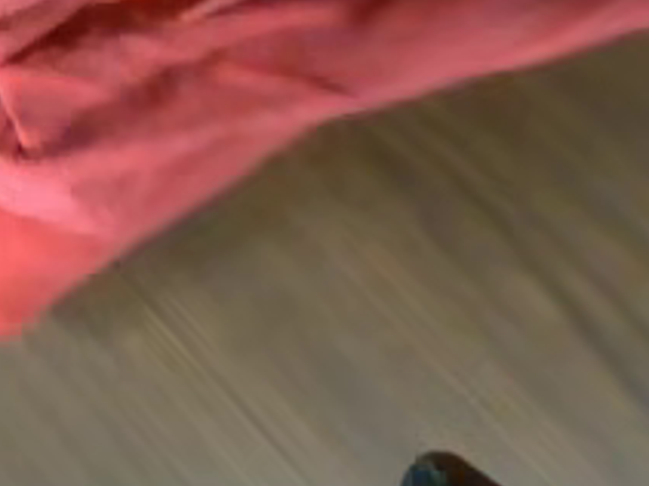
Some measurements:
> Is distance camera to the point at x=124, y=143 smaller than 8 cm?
No
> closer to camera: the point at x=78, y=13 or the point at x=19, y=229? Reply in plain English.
It looks like the point at x=78, y=13 is nearer.
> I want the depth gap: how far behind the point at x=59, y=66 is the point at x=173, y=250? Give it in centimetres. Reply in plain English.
The gap is 7.3 cm.
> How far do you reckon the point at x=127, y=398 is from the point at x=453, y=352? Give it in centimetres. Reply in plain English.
Just about 8.1 cm.
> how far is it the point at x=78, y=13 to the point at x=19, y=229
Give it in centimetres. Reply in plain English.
Estimated: 5.2 cm.
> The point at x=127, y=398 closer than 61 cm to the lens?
Yes
